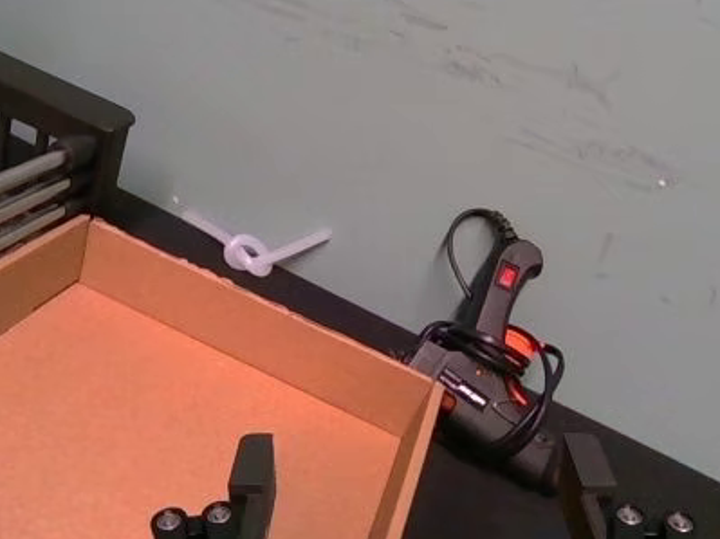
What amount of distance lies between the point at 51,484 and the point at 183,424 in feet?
0.201

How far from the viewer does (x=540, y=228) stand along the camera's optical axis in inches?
15.51

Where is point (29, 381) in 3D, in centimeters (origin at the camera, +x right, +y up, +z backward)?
(-14.3, -4.8, -31.5)

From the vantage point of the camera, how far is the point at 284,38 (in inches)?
15.90

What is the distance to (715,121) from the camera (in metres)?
0.343

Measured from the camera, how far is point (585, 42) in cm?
35.0

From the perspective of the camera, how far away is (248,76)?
1.380 ft

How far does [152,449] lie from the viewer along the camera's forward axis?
306 mm

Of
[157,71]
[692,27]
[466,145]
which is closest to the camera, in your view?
[692,27]

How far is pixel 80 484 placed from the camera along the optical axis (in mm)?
281

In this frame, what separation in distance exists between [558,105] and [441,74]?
65mm

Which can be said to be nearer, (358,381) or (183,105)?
(358,381)

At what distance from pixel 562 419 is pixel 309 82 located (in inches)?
9.75

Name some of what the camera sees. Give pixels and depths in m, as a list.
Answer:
- brown box [47,429]: 0.297 m

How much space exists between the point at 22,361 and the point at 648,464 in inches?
13.30

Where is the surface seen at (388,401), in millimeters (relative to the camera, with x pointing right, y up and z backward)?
(15, -65, -356)

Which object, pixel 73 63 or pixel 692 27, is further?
pixel 73 63

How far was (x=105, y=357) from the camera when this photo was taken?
34.2cm
